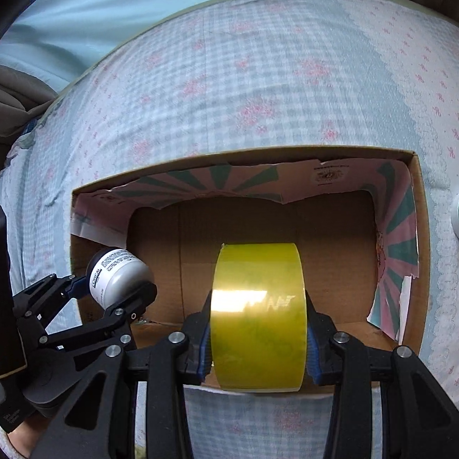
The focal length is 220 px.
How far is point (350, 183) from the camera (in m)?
0.165
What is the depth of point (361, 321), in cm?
19.6
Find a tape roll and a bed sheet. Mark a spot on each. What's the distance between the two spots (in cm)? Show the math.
Tape roll: at (258, 317), depth ~ 8.3 cm
Bed sheet: at (256, 88), depth ~ 21.4 cm
Offset across the image ~ 21.4 cm
Depth offset = 21.4 - 8.3 = 13.1 cm
Total distance = sqrt(offset across the image**2 + depth offset**2) = sqrt(21.4**2 + 13.1**2) = 25.1 cm
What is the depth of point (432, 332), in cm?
17.8
